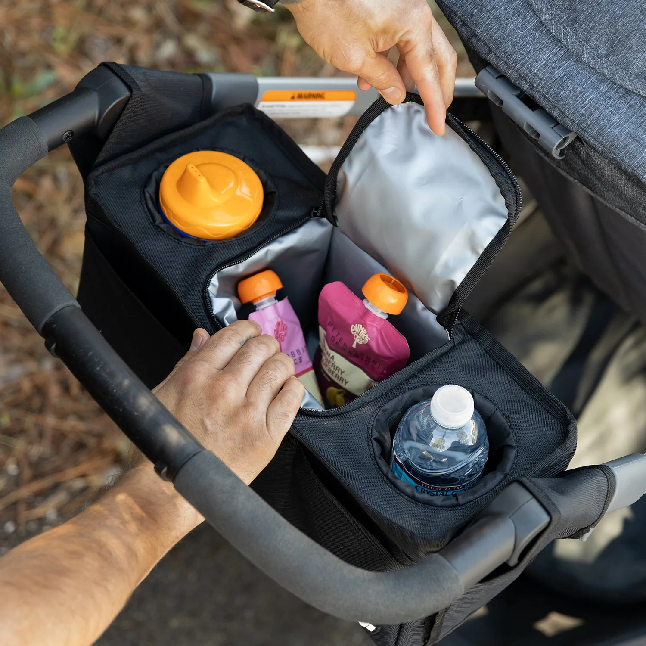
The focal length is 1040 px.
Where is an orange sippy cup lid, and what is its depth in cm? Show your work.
Location: (211, 194)
Opposite edges: (159, 187), (262, 202)
Apparent size = sqrt((262 - 159)**2 + (202 - 187)**2) = 104 px
True size ~ 7.5 cm
Depth = focal length * true size / apparent size = 1040 * 7.5 / 104 = 75.0 cm
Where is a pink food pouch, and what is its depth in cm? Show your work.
Location: (279, 324)
Opposite edges: (252, 276), (321, 402)
Apparent size = sqrt((321 - 252)**2 + (402 - 276)**2) = 144 px
True size ~ 10.8 cm
Depth = focal length * true size / apparent size = 1040 * 10.8 / 144 = 78.0 cm
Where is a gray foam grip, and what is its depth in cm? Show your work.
Location: (310, 555)
Opposite edges: (174, 484), (432, 613)
Apparent size = sqrt((432 - 174)**2 + (613 - 484)**2) = 288 px
True size ~ 15.1 cm
Depth = focal length * true size / apparent size = 1040 * 15.1 / 288 = 54.5 cm
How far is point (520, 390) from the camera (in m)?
0.705
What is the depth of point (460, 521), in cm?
64.8
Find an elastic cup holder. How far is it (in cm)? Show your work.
Location: (494, 435)
Opposite edges: (371, 430), (514, 458)
Apparent size = sqrt((514 - 371)**2 + (458 - 430)**2) = 146 px
True size ~ 9.6 cm
Depth = focal length * true size / apparent size = 1040 * 9.6 / 146 = 68.4 cm
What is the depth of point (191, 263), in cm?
74.3
